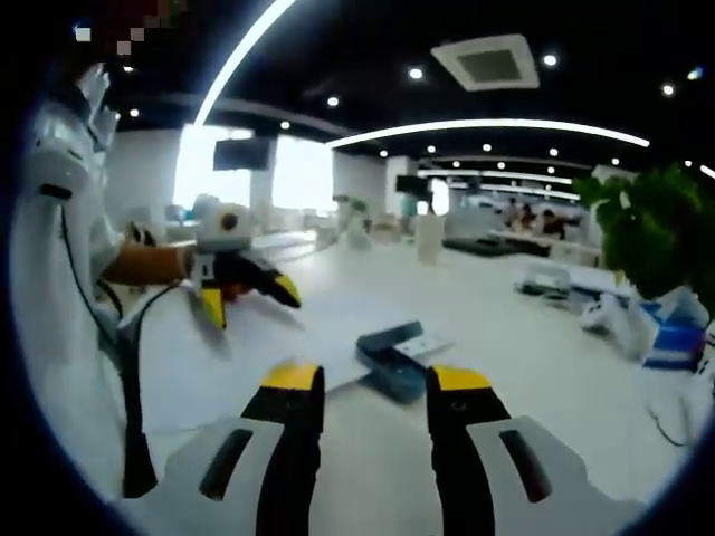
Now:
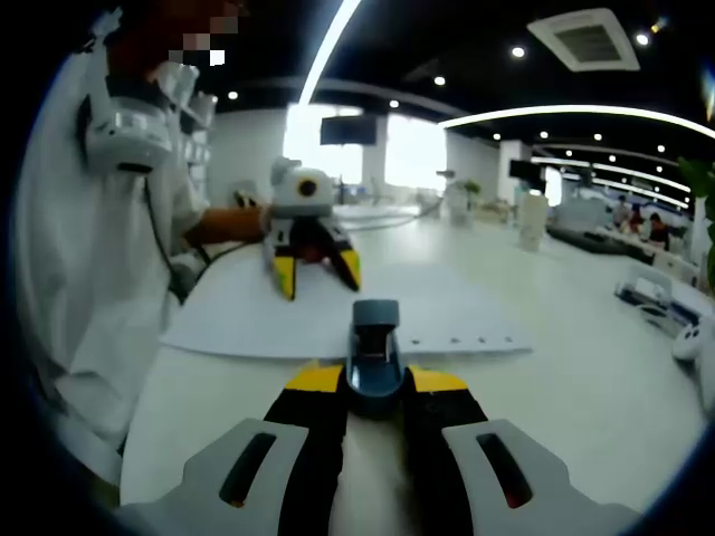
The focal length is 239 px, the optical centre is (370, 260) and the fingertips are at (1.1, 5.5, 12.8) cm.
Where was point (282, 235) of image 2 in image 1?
[206, 269]
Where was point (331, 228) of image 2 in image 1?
[255, 259]
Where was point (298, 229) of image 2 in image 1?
[220, 264]
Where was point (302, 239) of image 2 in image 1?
[225, 273]
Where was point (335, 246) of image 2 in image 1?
[265, 275]
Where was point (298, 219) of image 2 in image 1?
[219, 254]
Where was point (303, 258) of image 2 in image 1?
[228, 292]
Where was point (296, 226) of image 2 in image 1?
[217, 260]
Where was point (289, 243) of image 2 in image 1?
[214, 277]
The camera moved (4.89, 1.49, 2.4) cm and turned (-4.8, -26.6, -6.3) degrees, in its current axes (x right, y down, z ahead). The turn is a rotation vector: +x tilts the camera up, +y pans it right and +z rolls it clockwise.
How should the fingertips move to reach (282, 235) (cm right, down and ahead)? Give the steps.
Match in image 1: (206, 269)
Lens distortion: too large to triangulate
Estimated depth ≈ 26.8 cm
Right of the camera ≈ -10.5 cm
Down from the camera ≈ -3.0 cm
From the fingertips = (right, down, depth) - fingertips = (-10.5, -3.0, 26.8) - (1.1, 5.5, 12.8) = (-11.6, -8.5, 14.0) cm
Is that point where the fingertips would close? no
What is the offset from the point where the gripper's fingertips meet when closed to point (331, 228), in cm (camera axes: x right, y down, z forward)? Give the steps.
Match in image 1: (255, 259)
Lens distortion: too large to triangulate
Estimated depth ≈ 28.9 cm
Right of the camera ≈ -4.9 cm
Down from the camera ≈ -3.9 cm
From the fingertips = (right, down, depth) - fingertips = (-4.9, -3.9, 28.9) - (1.1, 5.5, 12.8) = (-6.0, -9.4, 16.1) cm
Is that point where the fingertips would close? no
